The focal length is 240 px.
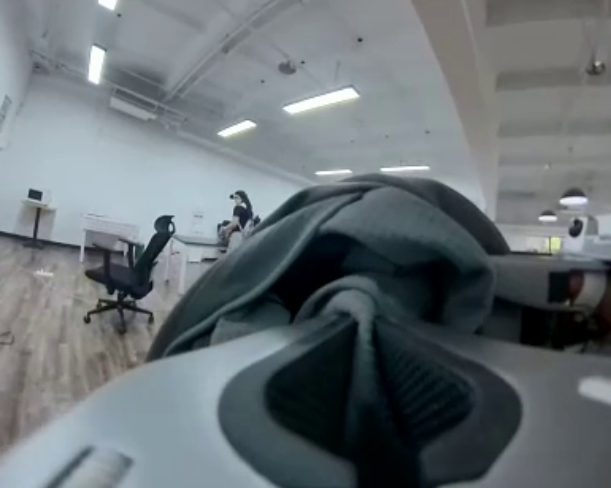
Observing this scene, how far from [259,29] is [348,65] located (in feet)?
4.57

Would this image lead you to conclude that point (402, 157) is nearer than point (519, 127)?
No

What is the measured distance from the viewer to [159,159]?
4743 mm

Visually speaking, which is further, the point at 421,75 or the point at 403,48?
the point at 421,75

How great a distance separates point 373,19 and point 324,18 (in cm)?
59.4

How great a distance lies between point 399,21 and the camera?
1818 mm

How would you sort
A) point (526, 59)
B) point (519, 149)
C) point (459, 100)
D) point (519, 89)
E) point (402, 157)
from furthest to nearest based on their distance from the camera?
point (402, 157) > point (519, 149) > point (519, 89) > point (526, 59) > point (459, 100)

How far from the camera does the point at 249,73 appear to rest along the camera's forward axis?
3.47m

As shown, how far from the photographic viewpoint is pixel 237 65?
326.0cm

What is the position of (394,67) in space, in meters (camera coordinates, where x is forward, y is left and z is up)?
(2.644, -1.186, 2.516)

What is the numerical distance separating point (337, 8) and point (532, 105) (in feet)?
11.44

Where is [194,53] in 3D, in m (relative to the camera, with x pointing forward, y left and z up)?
(2.870, 1.850, 2.753)

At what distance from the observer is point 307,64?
118.56 inches

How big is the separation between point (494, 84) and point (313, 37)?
2.76 meters

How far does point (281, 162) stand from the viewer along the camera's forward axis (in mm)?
6186

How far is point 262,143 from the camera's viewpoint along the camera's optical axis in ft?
18.93

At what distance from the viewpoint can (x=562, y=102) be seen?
1.94 meters

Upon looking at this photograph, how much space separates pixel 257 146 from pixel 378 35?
4138mm

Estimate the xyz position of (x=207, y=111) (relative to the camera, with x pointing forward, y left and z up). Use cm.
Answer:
(477.3, 231.0, 281.8)

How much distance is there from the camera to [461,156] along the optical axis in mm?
4650

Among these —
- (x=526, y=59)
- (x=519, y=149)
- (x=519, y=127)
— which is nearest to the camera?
(x=526, y=59)

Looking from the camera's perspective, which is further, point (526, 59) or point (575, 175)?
point (575, 175)

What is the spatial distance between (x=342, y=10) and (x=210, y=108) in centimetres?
385.7
